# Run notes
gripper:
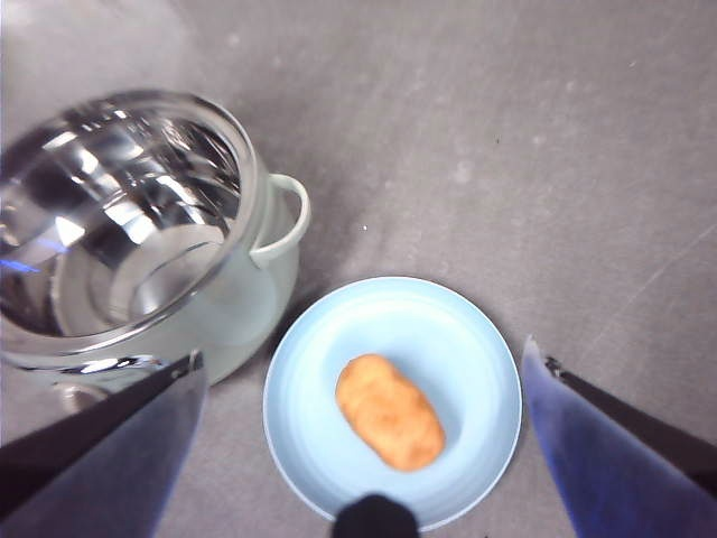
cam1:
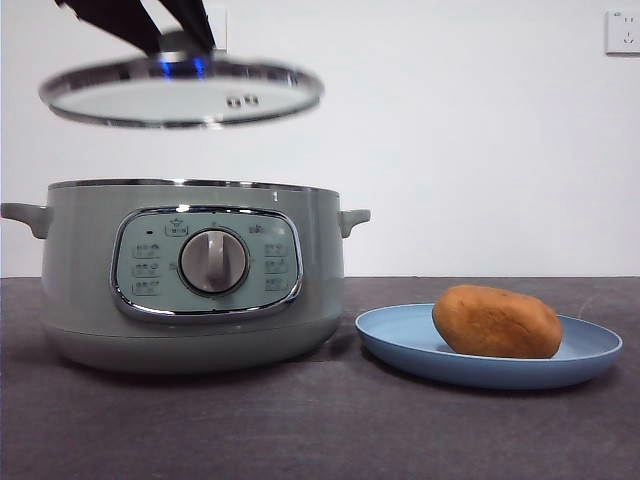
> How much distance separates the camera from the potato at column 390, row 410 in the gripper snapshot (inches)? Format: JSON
{"estimate_in": 13.9}
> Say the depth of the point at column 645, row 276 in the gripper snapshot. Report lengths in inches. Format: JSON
{"estimate_in": 17.2}
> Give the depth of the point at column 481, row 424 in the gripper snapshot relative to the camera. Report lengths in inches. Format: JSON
{"estimate_in": 15.4}
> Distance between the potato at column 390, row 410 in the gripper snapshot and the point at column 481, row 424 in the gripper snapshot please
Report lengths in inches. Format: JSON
{"estimate_in": 3.3}
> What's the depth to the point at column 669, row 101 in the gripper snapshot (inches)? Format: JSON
{"estimate_in": 20.6}
